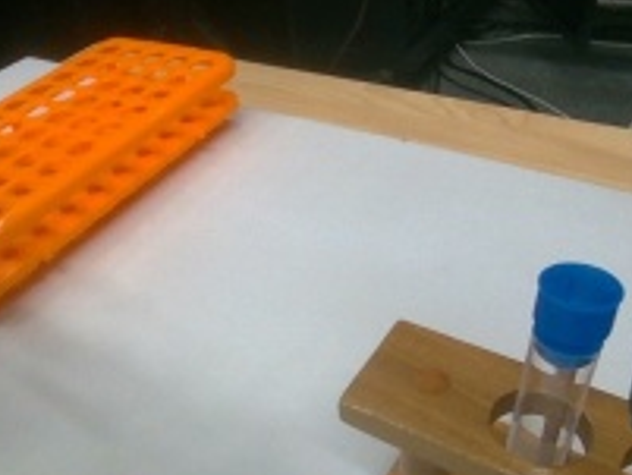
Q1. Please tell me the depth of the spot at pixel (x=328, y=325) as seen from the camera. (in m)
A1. I'd estimate 0.319 meters.

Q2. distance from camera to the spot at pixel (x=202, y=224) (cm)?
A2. It's 38.9 centimeters away.

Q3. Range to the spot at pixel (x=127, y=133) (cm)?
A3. Close to 39.1 centimeters.

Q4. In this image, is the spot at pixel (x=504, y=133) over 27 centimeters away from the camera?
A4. Yep

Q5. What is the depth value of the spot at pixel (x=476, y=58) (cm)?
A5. Estimated at 193.3 centimeters.

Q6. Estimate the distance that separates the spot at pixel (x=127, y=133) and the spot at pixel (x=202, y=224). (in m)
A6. Straight line: 0.070 meters.

